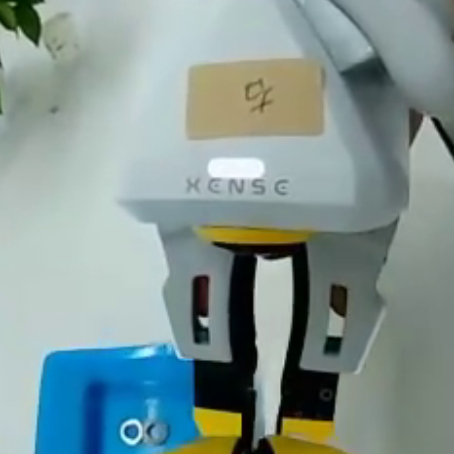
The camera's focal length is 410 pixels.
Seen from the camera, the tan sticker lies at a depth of 7.2 centimeters.
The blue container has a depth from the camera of 28.1 centimeters.
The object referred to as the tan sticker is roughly 2.5 centimeters long.
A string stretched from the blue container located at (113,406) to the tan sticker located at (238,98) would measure 27.2 centimeters.
